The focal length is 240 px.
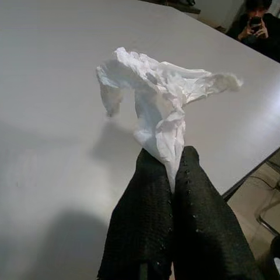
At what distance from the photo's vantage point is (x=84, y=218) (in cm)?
12.3

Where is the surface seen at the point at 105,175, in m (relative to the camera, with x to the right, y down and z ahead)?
(-0.021, 0.022, 0.150)

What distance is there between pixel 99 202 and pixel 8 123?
83mm

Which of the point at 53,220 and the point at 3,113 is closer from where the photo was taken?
the point at 53,220

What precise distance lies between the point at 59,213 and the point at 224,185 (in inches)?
4.81

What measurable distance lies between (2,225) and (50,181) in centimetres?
3.2

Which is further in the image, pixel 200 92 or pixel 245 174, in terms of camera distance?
pixel 245 174

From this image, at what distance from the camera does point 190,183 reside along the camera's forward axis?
66 millimetres

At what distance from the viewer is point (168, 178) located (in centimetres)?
7.1

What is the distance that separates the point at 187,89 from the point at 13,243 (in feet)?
0.338

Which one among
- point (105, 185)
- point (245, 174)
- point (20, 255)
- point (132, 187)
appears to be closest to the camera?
point (132, 187)

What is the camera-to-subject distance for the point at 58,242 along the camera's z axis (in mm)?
111

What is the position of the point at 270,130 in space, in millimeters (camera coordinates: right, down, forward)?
(157, -12, 278)

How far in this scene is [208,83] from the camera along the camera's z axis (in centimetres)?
11.1

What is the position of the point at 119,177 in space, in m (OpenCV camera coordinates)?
(-0.013, 0.024, 0.152)

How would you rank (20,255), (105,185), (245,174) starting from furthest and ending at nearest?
(245,174)
(105,185)
(20,255)

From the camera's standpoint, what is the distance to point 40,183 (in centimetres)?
13.1

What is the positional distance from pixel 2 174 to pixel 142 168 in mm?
95

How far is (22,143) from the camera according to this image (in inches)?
5.90

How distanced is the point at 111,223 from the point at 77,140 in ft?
0.364

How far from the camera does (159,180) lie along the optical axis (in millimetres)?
66

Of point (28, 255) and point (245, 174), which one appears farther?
point (245, 174)

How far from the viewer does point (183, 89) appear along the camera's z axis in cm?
10.6
